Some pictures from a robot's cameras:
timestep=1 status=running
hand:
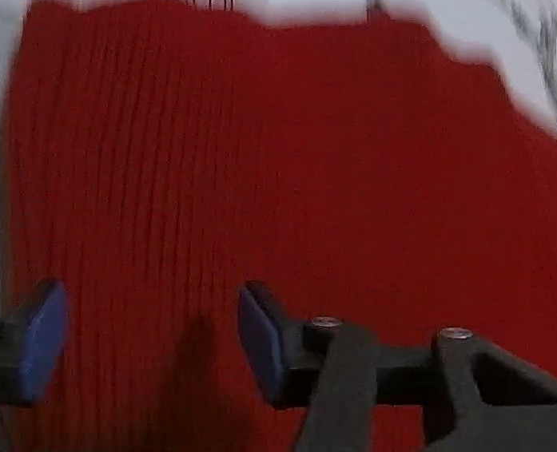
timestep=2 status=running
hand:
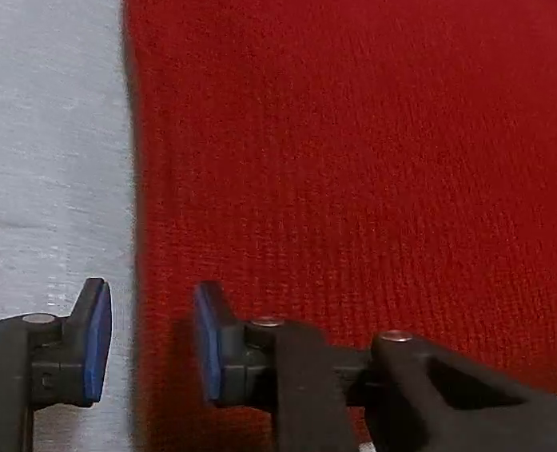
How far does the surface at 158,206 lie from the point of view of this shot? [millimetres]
218 mm from the camera.
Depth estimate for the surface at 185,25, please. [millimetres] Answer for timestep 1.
It's about 243 mm away.
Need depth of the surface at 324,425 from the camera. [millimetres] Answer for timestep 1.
Around 76 mm.
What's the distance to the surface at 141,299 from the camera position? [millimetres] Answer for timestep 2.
I'd estimate 216 mm.
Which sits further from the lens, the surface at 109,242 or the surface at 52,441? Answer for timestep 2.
The surface at 109,242 sits farther back.
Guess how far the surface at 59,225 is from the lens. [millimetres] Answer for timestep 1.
It's roughly 196 mm from the lens.
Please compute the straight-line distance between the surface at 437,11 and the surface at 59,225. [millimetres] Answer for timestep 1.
Roughly 340 mm.
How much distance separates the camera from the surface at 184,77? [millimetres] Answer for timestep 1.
Its depth is about 234 mm.
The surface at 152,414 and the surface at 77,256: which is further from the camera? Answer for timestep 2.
I think the surface at 77,256.
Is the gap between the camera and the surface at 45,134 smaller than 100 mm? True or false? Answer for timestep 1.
False
